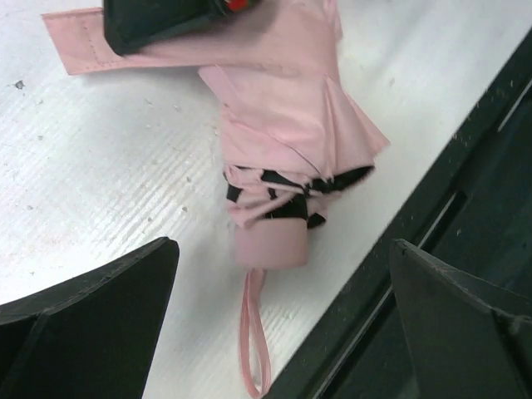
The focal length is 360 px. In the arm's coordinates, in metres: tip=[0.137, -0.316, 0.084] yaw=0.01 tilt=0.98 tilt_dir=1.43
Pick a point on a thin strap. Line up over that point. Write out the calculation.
Thin strap: pixel (249, 324)
Where the gripper would land: (270, 242)
Error right in the picture: about -0.006 m
Error up in the picture: about -0.051 m
Picture right, in the arm's axes = (cos(yaw), sin(yaw)) = (cos(0.01), sin(0.01)) = (1.000, 0.010)
Picture up, in the arm's axes = (-sin(yaw), cos(yaw)) = (-0.010, 1.000)
Move = error right * picture right + error up * picture up = -0.006 * (1.000, 0.010) + (-0.051) * (-0.010, 1.000) = (-0.005, -0.051) m
New position = tip + move = (0.137, -0.316) + (-0.005, -0.051) = (0.132, -0.367) m
Distance to move = sqrt((-0.005)^2 + (-0.051)^2) = 0.051 m
Already lined up (within 0.02 m)? 0.051 >= 0.02, so no
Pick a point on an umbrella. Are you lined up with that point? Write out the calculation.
Umbrella: pixel (303, 141)
Where the gripper would land: (270, 242)
Error right in the picture: about 0.012 m
Error up in the picture: about 0.047 m
Picture right, in the arm's axes = (cos(yaw), sin(yaw)) = (cos(0.01), sin(0.01)) = (1.000, 0.010)
Picture up, in the arm's axes = (-sin(yaw), cos(yaw)) = (-0.010, 1.000)
Move = error right * picture right + error up * picture up = 0.012 * (1.000, 0.010) + 0.047 * (-0.010, 1.000) = (0.012, 0.047) m
New position = tip + move = (0.137, -0.316) + (0.012, 0.047) = (0.149, -0.269) m
Distance to move = sqrt(0.012^2 + 0.047^2) = 0.049 m
Lined up (within 0.02 m)? 0.049 >= 0.02, so no
